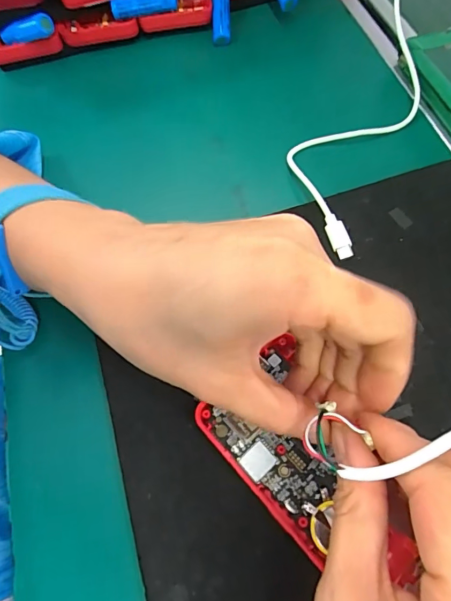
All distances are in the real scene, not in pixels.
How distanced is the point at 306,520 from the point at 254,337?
0.095m

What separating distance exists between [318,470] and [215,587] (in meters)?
0.063

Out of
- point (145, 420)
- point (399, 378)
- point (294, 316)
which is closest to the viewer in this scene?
point (294, 316)

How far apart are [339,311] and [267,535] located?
0.378 feet

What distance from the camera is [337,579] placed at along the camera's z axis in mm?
127

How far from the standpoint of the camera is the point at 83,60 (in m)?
0.350

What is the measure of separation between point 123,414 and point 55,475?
0.054 metres

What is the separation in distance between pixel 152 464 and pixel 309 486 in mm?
73

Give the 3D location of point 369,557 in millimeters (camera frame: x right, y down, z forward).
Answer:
(43, 76, 126)

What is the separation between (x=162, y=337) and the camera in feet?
0.439

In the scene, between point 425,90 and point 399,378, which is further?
point 425,90

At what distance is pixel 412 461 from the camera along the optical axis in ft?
0.399

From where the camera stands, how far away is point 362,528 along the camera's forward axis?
0.131 metres

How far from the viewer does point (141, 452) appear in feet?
0.673

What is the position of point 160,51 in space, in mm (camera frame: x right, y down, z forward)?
(-56, -213, 350)

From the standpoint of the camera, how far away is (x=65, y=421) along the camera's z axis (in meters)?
0.242

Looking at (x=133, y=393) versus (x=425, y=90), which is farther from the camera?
(x=425, y=90)

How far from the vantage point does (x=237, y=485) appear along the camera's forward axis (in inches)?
7.53

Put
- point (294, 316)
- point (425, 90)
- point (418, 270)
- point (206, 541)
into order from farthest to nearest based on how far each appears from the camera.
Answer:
point (425, 90) > point (418, 270) > point (206, 541) > point (294, 316)

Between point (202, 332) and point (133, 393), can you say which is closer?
point (202, 332)

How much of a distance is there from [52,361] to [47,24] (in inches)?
9.47

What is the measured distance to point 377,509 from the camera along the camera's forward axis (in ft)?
0.436

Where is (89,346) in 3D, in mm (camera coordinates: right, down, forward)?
(-80, 27, 253)
